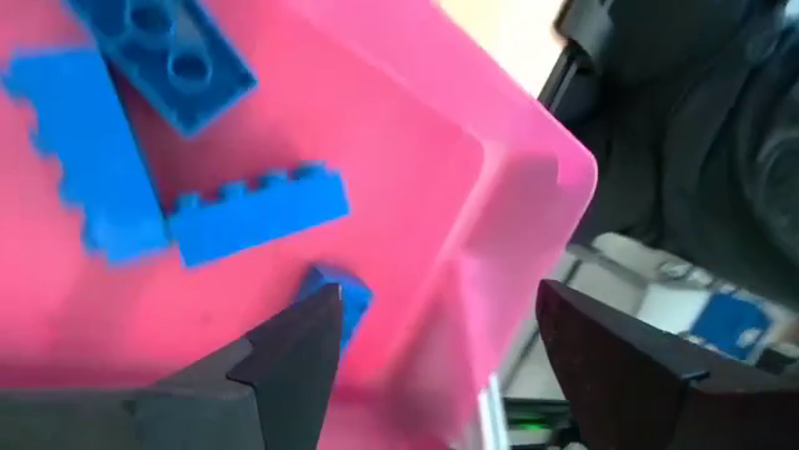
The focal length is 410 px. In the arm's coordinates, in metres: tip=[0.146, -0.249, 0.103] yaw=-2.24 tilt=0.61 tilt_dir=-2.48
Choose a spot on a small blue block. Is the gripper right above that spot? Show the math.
Small blue block: at (220, 226)
Spot straight below the gripper: (325, 205)
Offset right in the picture: about -0.040 m
Offset up in the picture: about 0.000 m
Picture right, in the arm's axes = (cos(yaw), sin(yaw)) = (cos(-2.24), sin(-2.24)) = (-0.620, -0.784)
Picture up, in the arm's axes = (-sin(yaw), cos(yaw)) = (0.784, -0.620)
Move = offset right * picture right + offset up * picture up = -0.040 * (-0.620, -0.784) + 0.000 * (0.784, -0.620) = (0.025, 0.031) m
New position = tip + move = (0.146, -0.249) + (0.025, 0.031) = (0.171, -0.218) m
Distance to move = sqrt(0.025^2 + 0.031^2) = 0.040 m
Lined up (within 0.02 m)? 0.040 >= 0.02, so no
